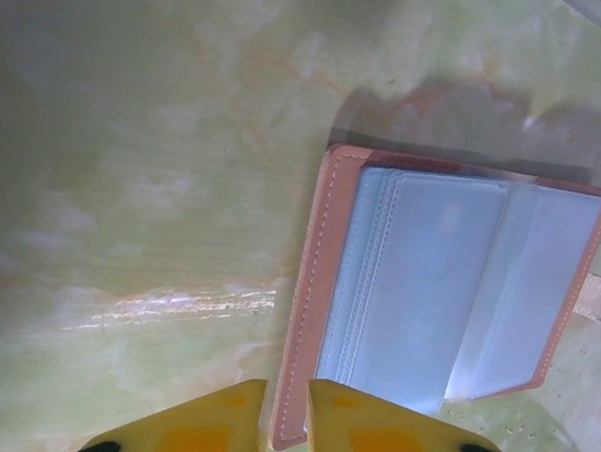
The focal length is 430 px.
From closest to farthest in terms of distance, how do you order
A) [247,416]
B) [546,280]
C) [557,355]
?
[247,416]
[546,280]
[557,355]

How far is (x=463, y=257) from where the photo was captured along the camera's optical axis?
0.504ft

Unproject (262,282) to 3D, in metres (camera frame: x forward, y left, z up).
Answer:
(0.129, 0.011, -0.017)

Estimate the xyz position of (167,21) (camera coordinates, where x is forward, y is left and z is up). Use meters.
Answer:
(0.094, 0.029, 0.045)

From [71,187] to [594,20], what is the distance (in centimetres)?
19.5

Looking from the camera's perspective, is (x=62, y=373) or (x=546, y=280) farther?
(x=546, y=280)

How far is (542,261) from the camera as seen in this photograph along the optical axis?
18.3 centimetres

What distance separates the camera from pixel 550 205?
0.564ft

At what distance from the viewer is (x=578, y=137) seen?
0.630ft

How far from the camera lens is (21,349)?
0.098 metres

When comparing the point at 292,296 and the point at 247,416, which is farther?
the point at 292,296

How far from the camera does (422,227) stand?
13.8cm

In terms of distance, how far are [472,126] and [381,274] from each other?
0.064 meters

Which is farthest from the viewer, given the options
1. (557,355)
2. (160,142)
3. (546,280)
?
(557,355)

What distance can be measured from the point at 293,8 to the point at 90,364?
105mm

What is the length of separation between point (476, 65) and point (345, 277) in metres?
0.084

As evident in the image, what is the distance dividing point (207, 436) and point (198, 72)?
78 mm

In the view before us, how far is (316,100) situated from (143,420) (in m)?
0.089

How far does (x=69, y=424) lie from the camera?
110 mm

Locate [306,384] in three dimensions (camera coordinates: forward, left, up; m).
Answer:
(0.141, -0.002, -0.053)

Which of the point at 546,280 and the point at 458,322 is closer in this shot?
the point at 458,322

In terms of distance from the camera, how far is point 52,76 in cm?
8.5

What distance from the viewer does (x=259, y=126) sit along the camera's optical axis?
0.369 feet
